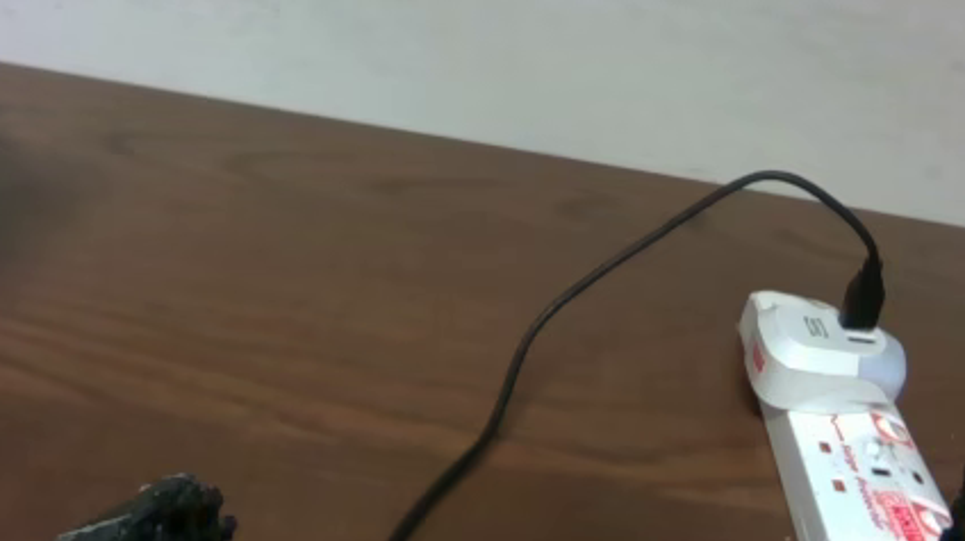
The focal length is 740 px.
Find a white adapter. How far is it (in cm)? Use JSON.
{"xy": [827, 371], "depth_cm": 33.6}
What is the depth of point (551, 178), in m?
0.580
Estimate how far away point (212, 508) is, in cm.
9.3
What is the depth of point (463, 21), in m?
0.568
